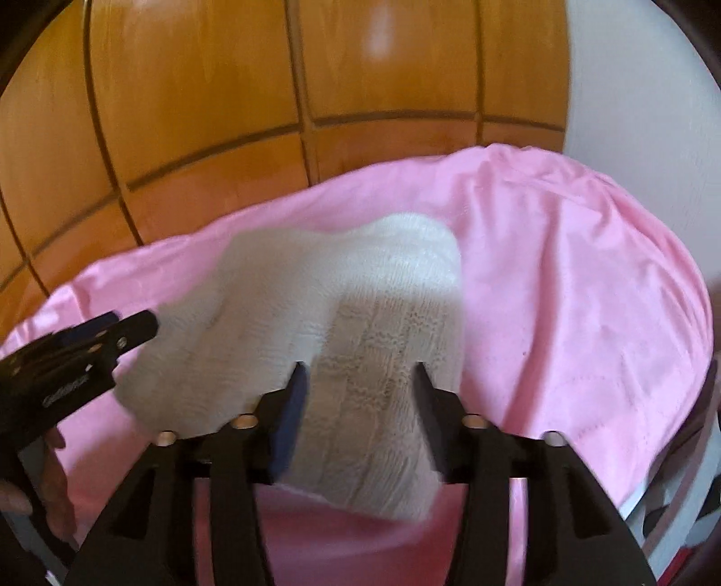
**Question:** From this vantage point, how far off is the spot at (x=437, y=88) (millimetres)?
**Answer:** Depth: 411 mm.

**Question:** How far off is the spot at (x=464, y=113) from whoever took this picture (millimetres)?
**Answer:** 464 mm from the camera.

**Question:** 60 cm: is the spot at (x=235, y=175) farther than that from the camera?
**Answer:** no

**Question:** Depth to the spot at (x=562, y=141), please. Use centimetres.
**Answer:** About 56.6 cm from the camera.

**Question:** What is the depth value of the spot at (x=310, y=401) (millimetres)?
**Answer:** It's roughly 127 mm from the lens.

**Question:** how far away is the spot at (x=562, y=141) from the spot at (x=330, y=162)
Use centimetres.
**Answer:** roughly 69.9 cm

